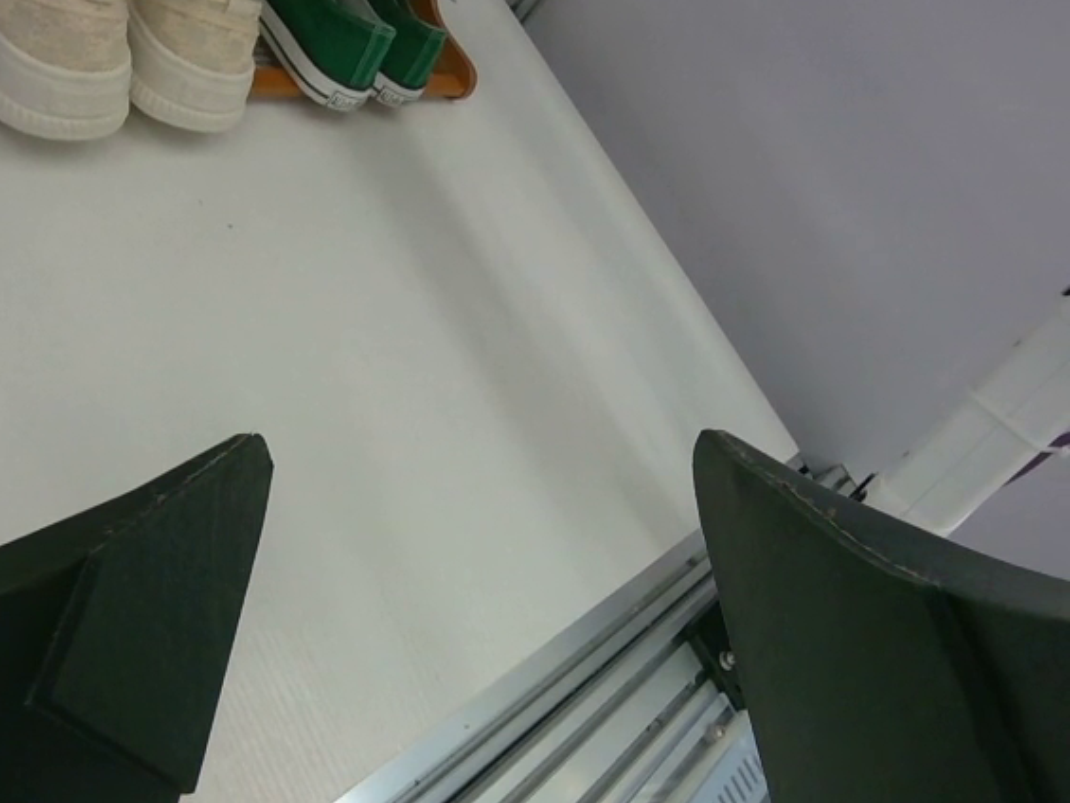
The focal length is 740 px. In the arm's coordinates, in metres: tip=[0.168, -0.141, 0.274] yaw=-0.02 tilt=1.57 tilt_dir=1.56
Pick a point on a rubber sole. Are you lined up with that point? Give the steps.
Rubber sole: at (44, 99)
Going straight down, the gripper lands at: (133, 724)
Gap right in the picture ~ -0.146 m
Gap up in the picture ~ 0.268 m
Picture right, in the arm's axes = (cos(yaw), sin(yaw)) = (cos(-0.02), sin(-0.02)) = (1.000, -0.020)
Picture up, in the arm's axes = (-sin(yaw), cos(yaw)) = (0.020, 1.000)
Move = gap right * picture right + gap up * picture up = -0.146 * (1.000, -0.020) + 0.268 * (0.020, 1.000) = (-0.141, 0.271) m
New position = tip + move = (0.168, -0.141) + (-0.141, 0.271) = (0.027, 0.130) m
Distance to move = sqrt((-0.141)**2 + 0.271**2) = 0.305 m
Lined up (within 0.02 m)? 0.305 >= 0.02, so no
